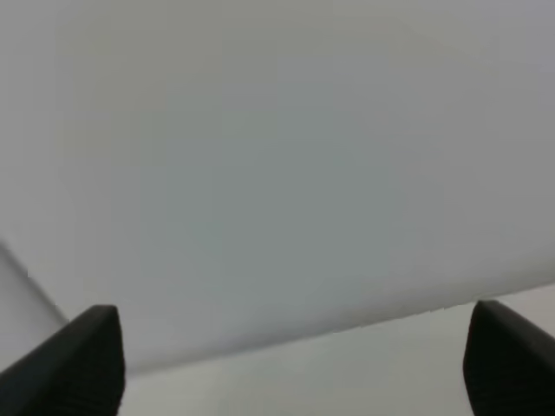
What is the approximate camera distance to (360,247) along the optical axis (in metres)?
0.408

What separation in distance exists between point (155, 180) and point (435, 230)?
0.690 ft

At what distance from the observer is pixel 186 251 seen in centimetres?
42.2

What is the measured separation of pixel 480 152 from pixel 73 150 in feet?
0.928

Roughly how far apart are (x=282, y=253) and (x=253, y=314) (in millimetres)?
72

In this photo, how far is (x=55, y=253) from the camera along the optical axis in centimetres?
43.4

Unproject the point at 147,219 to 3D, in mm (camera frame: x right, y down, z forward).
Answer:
(-104, 6, 407)

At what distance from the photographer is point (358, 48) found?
323 millimetres

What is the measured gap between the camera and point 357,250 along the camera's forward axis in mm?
409

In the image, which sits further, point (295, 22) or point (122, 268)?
point (122, 268)

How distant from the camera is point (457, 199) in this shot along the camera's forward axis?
14.83 inches

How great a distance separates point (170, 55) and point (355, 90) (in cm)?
12.0

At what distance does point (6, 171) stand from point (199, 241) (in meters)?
0.149

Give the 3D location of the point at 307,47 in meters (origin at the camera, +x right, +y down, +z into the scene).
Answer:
(0.015, -0.101, 0.324)

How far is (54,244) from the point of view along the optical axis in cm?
42.9

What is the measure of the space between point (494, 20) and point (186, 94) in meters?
0.193

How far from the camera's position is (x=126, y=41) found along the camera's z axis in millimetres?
331

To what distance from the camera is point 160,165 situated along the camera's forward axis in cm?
37.9

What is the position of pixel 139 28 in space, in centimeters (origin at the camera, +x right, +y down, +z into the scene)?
(-8.8, -11.2, 32.5)
